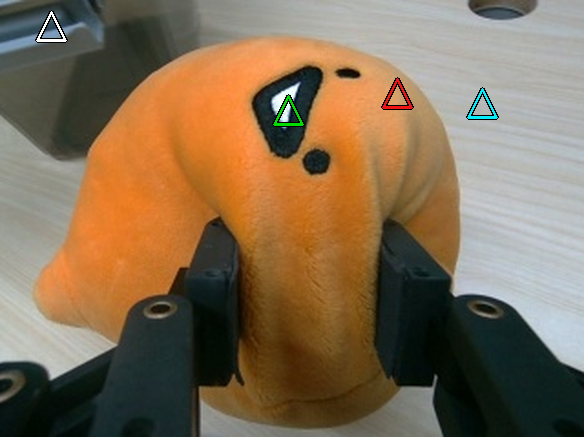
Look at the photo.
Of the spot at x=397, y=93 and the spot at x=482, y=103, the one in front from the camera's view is the spot at x=397, y=93.
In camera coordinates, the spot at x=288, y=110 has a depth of 0.081 metres.
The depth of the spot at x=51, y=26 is 0.193 metres.
